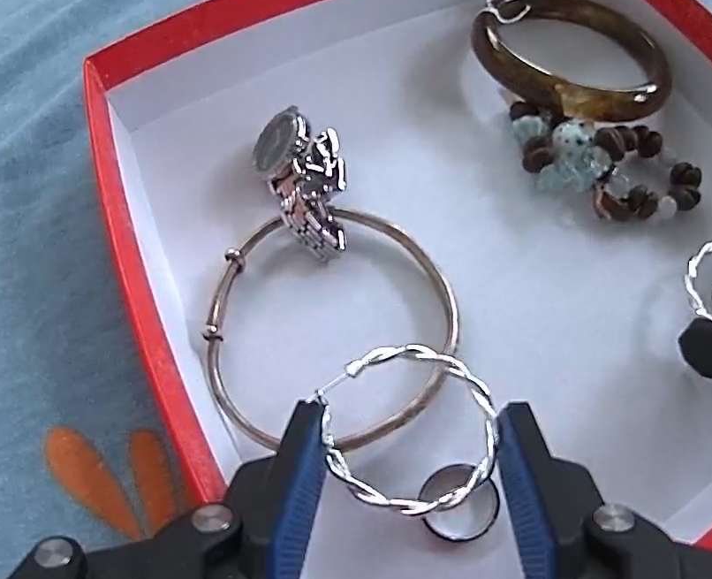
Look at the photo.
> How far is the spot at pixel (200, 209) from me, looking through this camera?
16.2 cm, roughly.
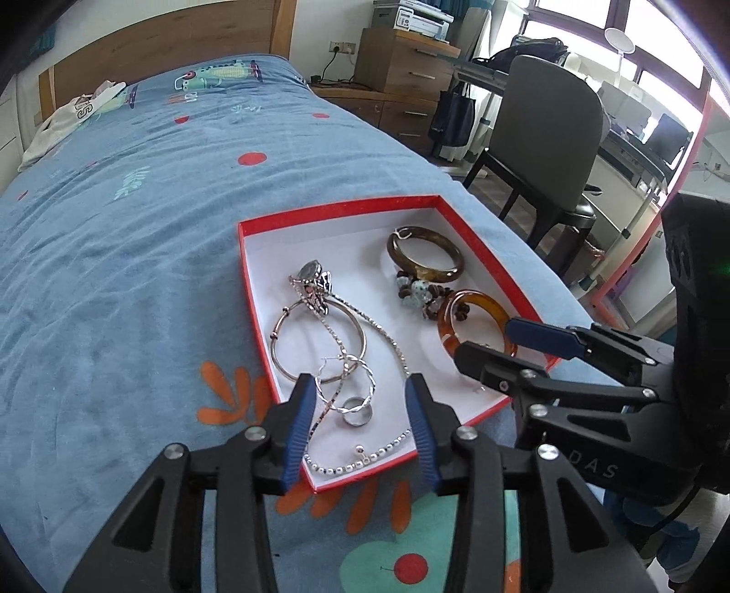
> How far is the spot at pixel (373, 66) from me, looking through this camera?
119.6 cm, roughly.
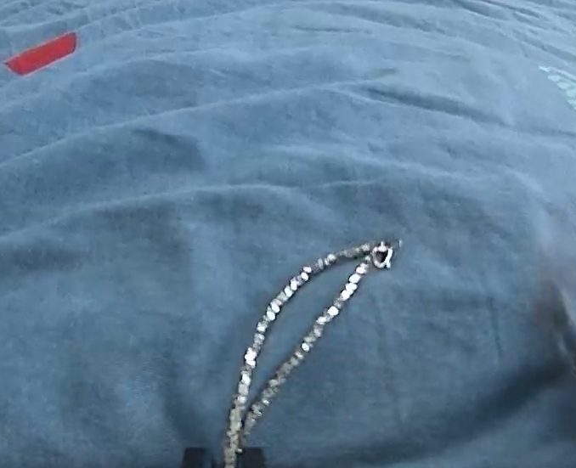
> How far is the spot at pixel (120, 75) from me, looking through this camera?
23.1 cm, roughly.
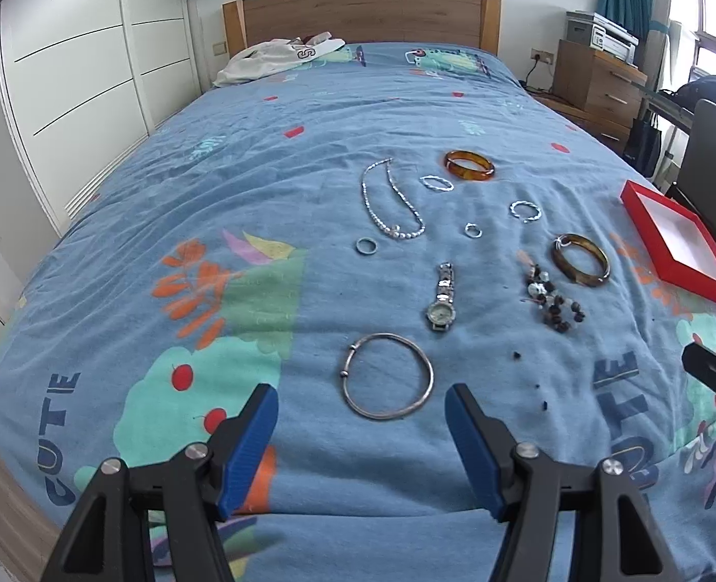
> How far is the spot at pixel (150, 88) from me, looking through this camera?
105.9 cm, roughly.
